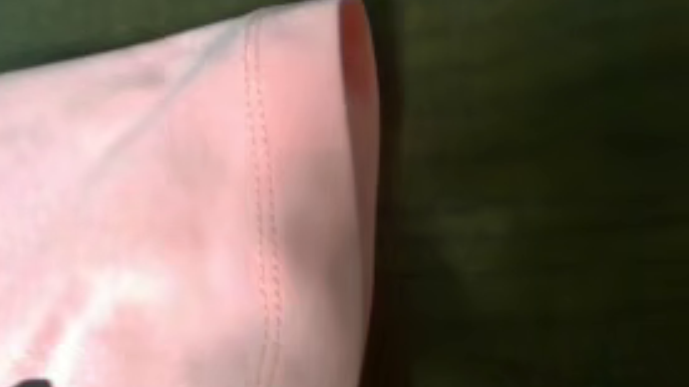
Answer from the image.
Query: What distance separates the surface at (161, 205) from the camera? Give it in cm. No need to be exact. Reply in plain English.
Result: It's about 15 centimetres away.
Query: Camera-to-surface at (325, 333) range? Give it in cm. No need to be exact. Reply in plain English.
Result: It's 14 centimetres away.
Query: does the surface at (602, 158) sit further than 20 centimetres away from the lens
Write 1 for yes and 0 for no.
Result: 0
Query: Give an estimate of the distance between the surface at (273, 335) and the surface at (325, 333). Give it in cm. No need to be exact. Reply in plain English.
Result: About 1 centimetre, straight-line.
Query: Work out how far the surface at (485, 375) is from the camera's viewpoint. Give it in cm. No need to be exact. Reply in plain English.
Result: That's 14 centimetres.
Query: I'm wondering how far the surface at (602, 158) is from the surface at (335, 56). Give it in cm. No need to be exact. Reply in plain English.
Result: Around 5 centimetres, point to point.
Query: What's the range from the camera to the surface at (273, 335)? Give it in cm. No need to be exact. Reply in plain English.
Result: That's 14 centimetres.
Query: Determine whether the surface at (335, 56) is positioned at a distance of less than 8 centimetres from the camera. Write 1 for yes and 0 for no.
Result: 0
